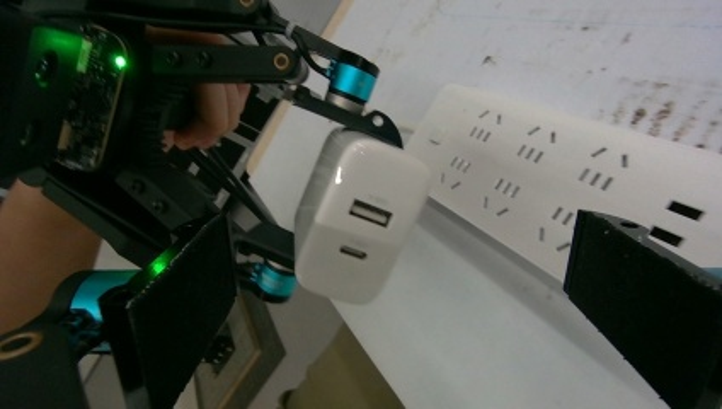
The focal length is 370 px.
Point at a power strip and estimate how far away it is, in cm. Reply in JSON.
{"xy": [581, 171], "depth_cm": 20.2}
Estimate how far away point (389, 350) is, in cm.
28.0
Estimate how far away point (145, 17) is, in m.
0.116
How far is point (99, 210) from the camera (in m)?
0.126
